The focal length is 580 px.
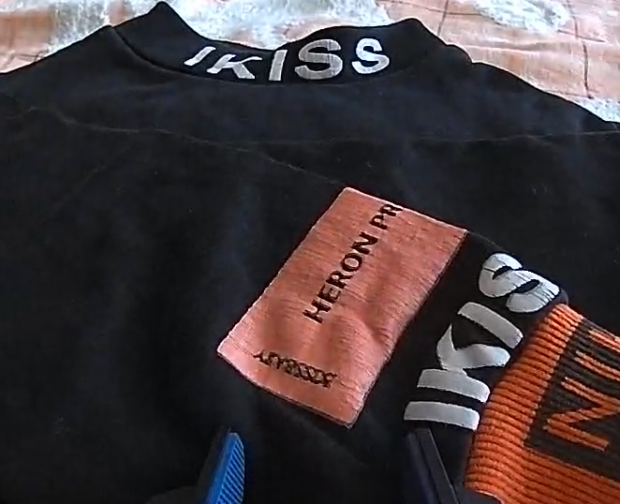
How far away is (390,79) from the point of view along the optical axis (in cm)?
24.0

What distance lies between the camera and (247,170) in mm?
192

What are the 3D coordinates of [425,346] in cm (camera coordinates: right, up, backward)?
(2.9, -2.4, -14.2)

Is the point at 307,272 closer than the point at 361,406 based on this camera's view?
No

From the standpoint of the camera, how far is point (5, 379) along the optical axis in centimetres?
13.9

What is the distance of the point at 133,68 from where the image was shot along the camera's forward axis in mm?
255

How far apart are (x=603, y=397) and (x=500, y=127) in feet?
0.42

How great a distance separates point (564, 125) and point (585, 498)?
0.529ft

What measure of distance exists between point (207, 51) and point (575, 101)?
175 mm

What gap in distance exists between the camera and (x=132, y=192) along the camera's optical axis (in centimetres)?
18.9

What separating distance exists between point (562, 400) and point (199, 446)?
0.279 feet

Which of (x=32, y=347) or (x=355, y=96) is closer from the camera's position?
(x=32, y=347)

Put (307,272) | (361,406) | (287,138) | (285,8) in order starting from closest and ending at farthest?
1. (361,406)
2. (307,272)
3. (287,138)
4. (285,8)

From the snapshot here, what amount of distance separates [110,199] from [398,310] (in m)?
0.10

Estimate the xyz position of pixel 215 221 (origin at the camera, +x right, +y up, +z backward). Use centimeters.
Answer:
(-2.8, 0.9, -17.2)

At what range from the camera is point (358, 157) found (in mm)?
200

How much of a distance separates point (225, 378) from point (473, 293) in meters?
0.07

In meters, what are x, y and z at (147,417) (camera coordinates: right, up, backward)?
(-0.040, -0.040, -0.134)

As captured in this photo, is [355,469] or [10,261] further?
[10,261]

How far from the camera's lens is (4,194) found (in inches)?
7.60

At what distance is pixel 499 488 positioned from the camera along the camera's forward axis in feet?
0.36

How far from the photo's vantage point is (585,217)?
0.17 metres

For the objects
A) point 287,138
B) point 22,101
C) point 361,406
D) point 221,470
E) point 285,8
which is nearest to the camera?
point 221,470
